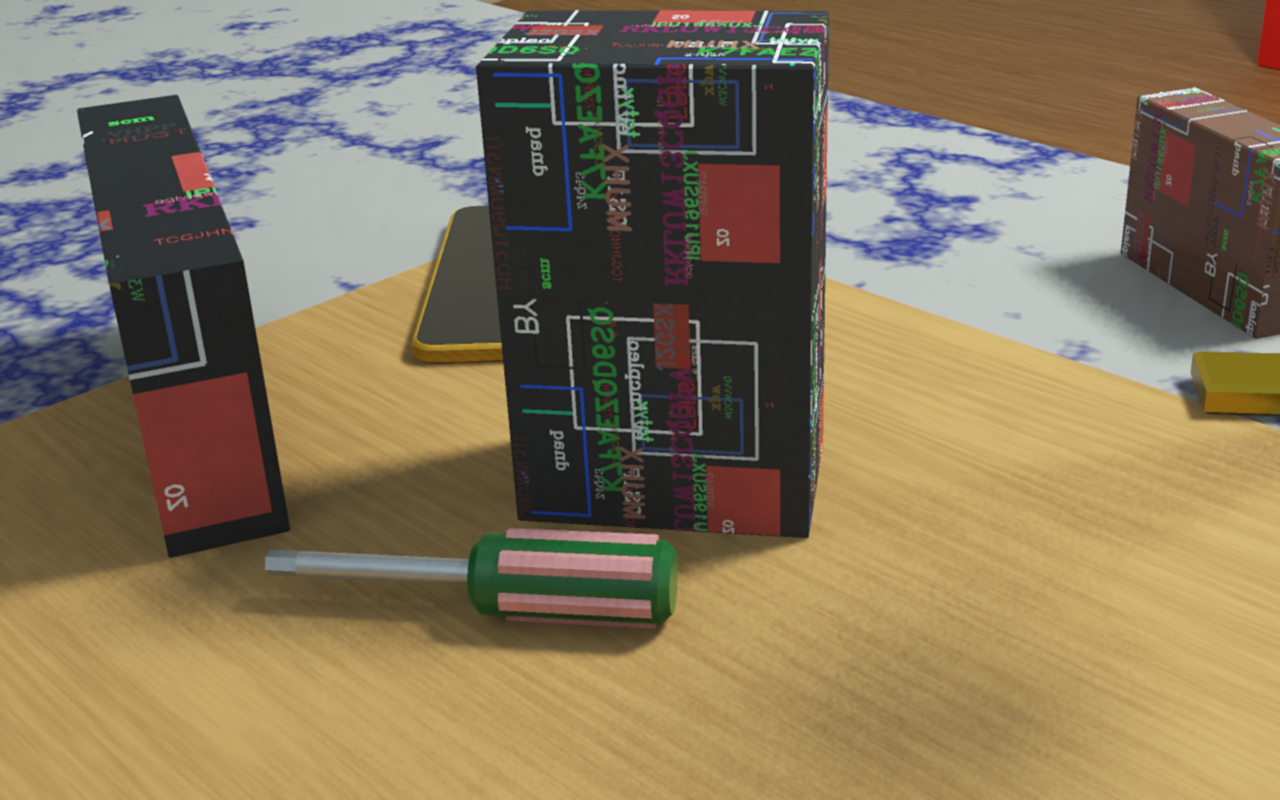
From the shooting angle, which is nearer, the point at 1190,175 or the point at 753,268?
the point at 753,268

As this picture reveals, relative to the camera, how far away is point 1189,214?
63.3 centimetres

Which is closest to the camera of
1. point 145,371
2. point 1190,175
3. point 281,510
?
point 145,371

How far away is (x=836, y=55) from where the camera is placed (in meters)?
3.232

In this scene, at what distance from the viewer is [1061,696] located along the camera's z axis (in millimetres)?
424

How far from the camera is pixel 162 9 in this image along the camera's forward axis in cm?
115.8

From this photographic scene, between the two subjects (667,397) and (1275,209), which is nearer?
(667,397)

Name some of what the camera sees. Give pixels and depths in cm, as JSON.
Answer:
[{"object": "screwdriver", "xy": [527, 575], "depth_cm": 45.0}]

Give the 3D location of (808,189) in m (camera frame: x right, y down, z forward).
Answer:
(0.047, -0.059, 0.442)

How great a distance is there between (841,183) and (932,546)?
326mm

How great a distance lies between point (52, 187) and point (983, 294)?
1.590ft

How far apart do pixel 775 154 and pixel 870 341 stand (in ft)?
0.636

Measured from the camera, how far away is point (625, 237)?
0.459 meters

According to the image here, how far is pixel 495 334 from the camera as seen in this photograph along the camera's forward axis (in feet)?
2.038

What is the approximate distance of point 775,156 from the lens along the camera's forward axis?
0.439 meters

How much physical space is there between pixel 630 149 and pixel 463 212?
30.6 cm

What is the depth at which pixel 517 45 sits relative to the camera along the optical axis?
1.500 ft

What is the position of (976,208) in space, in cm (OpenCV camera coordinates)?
(15.9, -9.0, 74.1)
